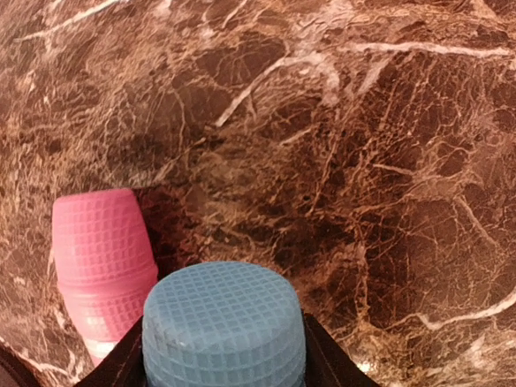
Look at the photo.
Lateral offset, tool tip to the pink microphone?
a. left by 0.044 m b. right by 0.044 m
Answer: a.
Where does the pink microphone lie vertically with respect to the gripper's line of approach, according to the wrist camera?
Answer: up by 0.013 m
